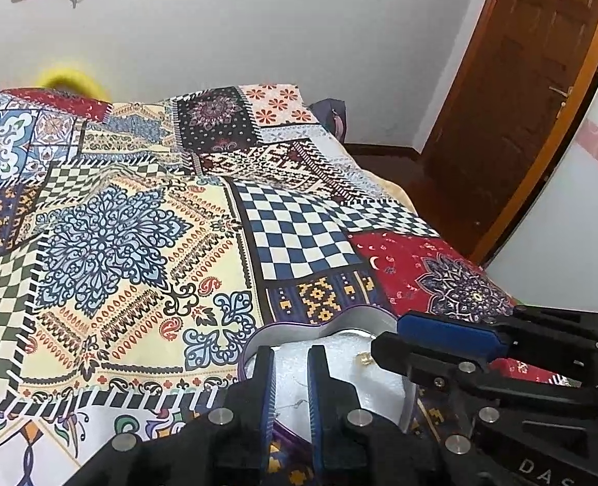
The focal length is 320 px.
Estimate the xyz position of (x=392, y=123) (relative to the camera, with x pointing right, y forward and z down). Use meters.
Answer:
(0.599, 1.889, -0.779)

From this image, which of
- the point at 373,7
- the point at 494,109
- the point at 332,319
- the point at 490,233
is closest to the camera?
the point at 332,319

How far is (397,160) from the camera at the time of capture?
6.763 feet

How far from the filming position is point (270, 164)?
20.12 inches

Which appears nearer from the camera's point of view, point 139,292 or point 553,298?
point 139,292

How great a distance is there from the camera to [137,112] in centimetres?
54.1

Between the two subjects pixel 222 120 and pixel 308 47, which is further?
pixel 308 47

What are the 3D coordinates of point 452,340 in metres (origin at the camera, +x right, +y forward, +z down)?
(0.074, 0.135, 0.045)

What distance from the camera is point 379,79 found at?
5.201 ft

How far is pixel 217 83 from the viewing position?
1216mm

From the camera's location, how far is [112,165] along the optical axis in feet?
1.225

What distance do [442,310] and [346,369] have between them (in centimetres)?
11.3

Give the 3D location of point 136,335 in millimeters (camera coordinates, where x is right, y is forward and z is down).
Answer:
(-98, 167, 53)

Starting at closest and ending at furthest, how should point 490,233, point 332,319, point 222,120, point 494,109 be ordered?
point 332,319
point 222,120
point 490,233
point 494,109

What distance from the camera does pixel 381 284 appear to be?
24.6 centimetres

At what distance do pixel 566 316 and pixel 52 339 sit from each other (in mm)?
309

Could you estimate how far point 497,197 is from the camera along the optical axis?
4.868ft

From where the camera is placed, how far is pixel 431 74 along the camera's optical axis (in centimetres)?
170.1

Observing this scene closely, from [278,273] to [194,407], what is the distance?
0.384 ft

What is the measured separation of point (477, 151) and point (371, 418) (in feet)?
6.336

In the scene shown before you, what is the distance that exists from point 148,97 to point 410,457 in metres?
1.387

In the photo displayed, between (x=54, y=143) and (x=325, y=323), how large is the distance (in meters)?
0.441

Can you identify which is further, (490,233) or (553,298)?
(490,233)
